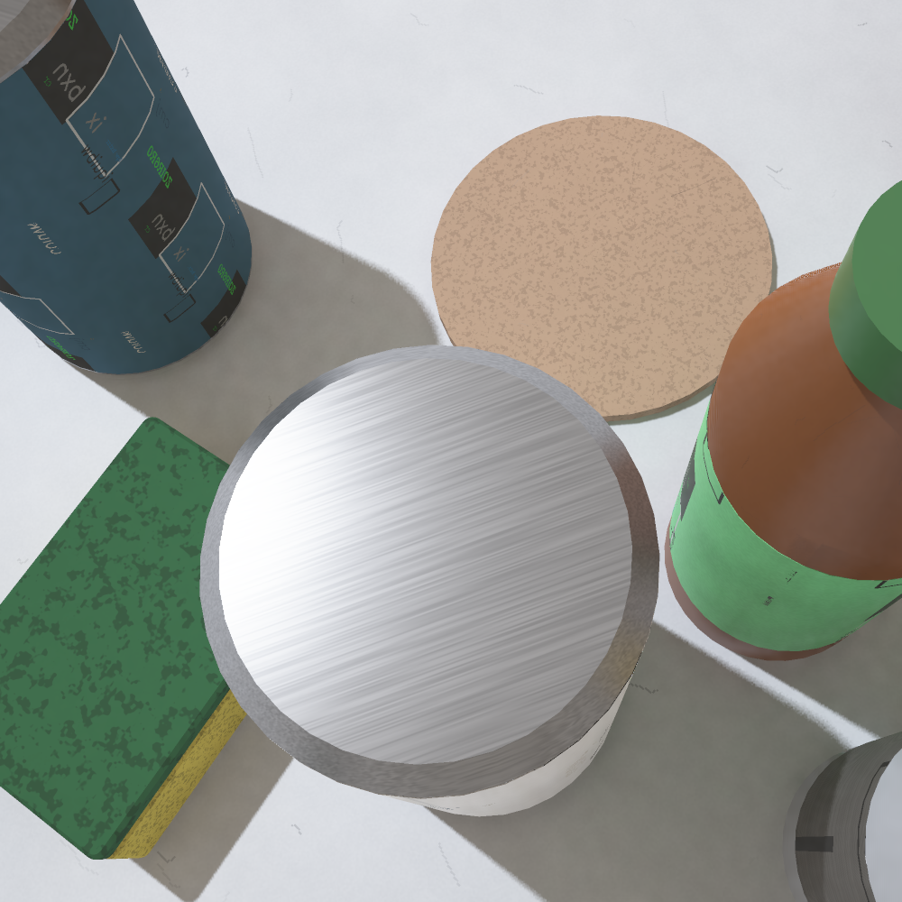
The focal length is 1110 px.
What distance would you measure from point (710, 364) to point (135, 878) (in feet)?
0.619

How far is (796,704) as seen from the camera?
0.853 ft

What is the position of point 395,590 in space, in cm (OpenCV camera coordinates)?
(-0.8, 1.9, 15.3)

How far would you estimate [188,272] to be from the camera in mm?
274

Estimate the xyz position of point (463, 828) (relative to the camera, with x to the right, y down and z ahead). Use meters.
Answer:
(0.003, 0.088, 0.258)

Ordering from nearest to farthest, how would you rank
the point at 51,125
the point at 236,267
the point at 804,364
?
the point at 804,364, the point at 51,125, the point at 236,267

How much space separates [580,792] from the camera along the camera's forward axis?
0.258 meters

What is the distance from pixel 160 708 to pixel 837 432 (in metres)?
0.159

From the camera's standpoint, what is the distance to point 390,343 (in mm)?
301

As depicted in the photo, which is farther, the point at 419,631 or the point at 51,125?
the point at 51,125

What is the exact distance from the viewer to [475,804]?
0.180 meters

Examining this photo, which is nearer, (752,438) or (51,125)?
(752,438)

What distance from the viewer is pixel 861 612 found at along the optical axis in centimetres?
21.0

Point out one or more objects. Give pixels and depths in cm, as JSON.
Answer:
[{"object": "sponge", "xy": [116, 655], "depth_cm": 24.9}]

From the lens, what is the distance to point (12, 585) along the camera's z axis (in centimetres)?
28.8

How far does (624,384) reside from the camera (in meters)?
0.286

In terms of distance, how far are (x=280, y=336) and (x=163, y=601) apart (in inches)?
3.39

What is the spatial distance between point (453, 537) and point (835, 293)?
0.061m
